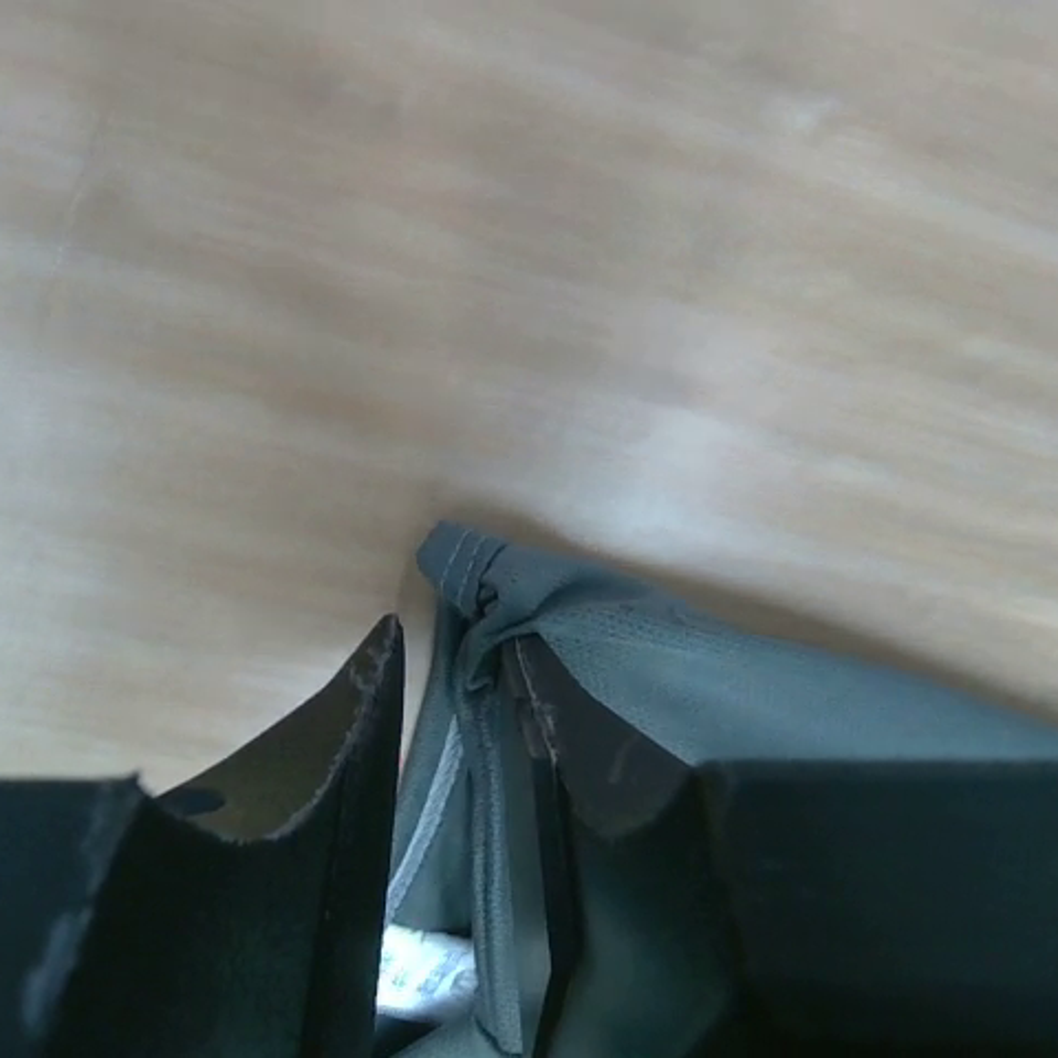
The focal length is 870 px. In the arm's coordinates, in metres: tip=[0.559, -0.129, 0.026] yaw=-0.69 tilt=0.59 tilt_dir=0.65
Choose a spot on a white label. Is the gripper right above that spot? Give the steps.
White label: pixel (426, 981)
Spot straight below the gripper: (453, 629)
Error right in the image ≈ -0.005 m
Error up in the image ≈ -0.080 m
Image right, in the arm's axes = (cos(yaw), sin(yaw)) = (cos(-0.69), sin(-0.69)) = (0.771, -0.637)
Image up, in the arm's axes = (-sin(yaw), cos(yaw)) = (0.637, 0.771)
Move = error right × image right + error up × image up = -0.005 × (0.771, -0.637) + (-0.080) × (0.637, 0.771) = (-0.055, -0.058) m
New position = tip + move = (0.559, -0.129) + (-0.055, -0.058) = (0.504, -0.187) m
Length of the move = √((-0.055)² + (-0.058)²) = 0.080 m
Lined up (within 0.02 m)? 0.080 ≥ 0.02, so no
